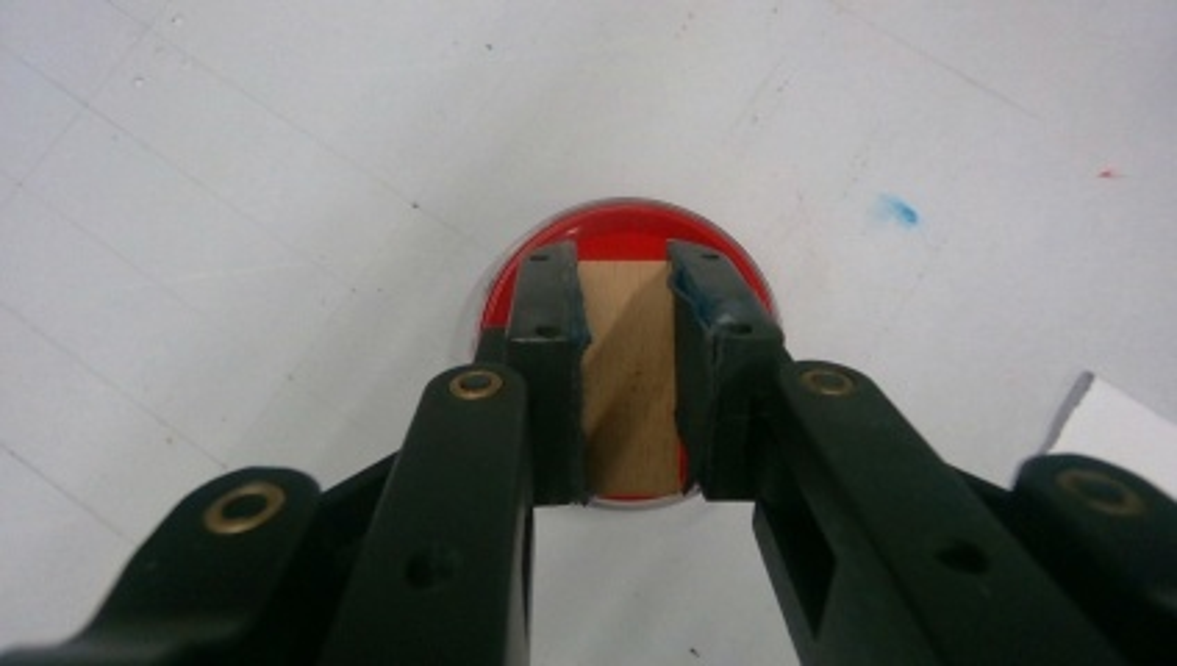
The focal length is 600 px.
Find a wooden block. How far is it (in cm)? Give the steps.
Position in the image: (631, 434)
Edge pixels: (624, 263), (633, 496)
Apparent span = √((633 − 624)² + (496 − 263)²) = 233 px
True span ≈ 3.7 cm
Depth = focal length × true span ÷ apparent span = 600 × 3.7 ÷ 233 = 9.5 cm
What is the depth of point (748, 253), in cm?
15.9
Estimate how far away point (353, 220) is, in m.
0.174
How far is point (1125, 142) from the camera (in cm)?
17.1
